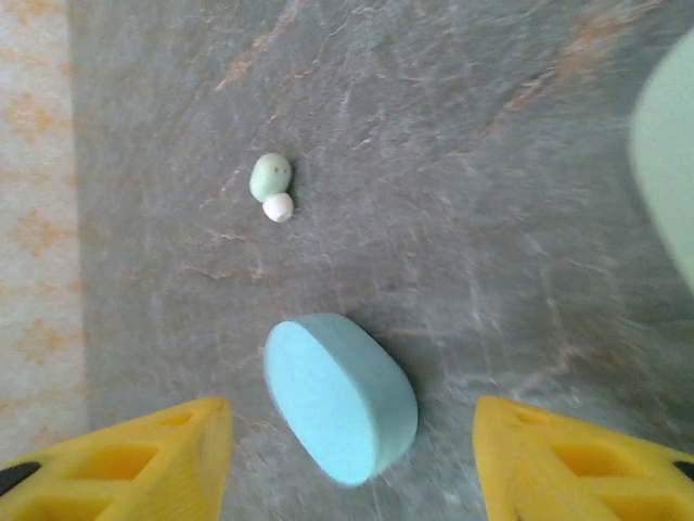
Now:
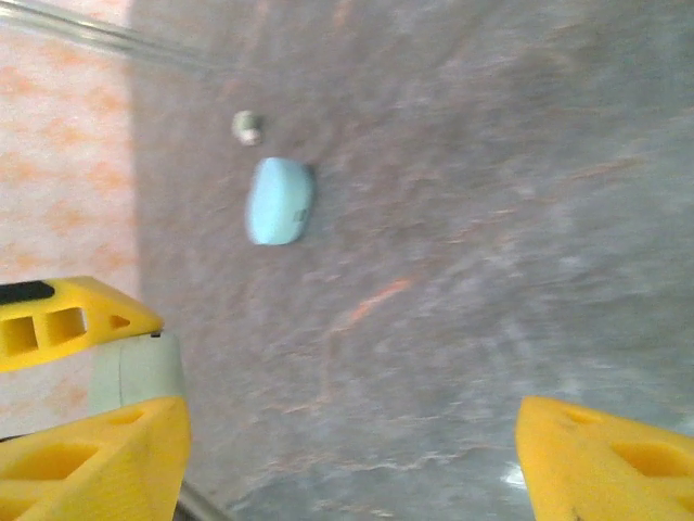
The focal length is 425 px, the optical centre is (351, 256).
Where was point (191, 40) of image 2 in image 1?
out of view
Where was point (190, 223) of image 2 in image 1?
[154, 256]
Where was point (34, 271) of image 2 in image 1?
out of view
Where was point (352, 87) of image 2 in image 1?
[598, 263]
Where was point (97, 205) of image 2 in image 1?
[21, 156]
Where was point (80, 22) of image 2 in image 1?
out of view
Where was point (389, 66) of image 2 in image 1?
out of view
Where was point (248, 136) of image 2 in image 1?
[277, 207]
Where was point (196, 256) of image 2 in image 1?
[163, 312]
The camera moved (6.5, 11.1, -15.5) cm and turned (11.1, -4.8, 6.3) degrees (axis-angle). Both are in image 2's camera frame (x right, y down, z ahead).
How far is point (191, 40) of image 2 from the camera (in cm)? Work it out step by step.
Same point in image 1: out of view, so can't triangulate
Depth by eye ≈ 46.0 cm
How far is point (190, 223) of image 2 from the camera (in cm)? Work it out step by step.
Same point in image 1: (154, 256)
Lens distortion: small
Corrected for the turn = (154, 256) rotated by (-11.1, 4.8, -6.3) degrees = (197, 358)
Shift in y = 358 - 223 = 135 px
Pixels from centre = 358 - 256 = 102 px
Depth = (focal length · move down - pixels from centre · move ahead) / shift = (425 · 11.1 - 102 · (-15.5)) / 135 = (4717.5 - (-1581)) / 135 = 6298.5 / 135 = 46.7 cm
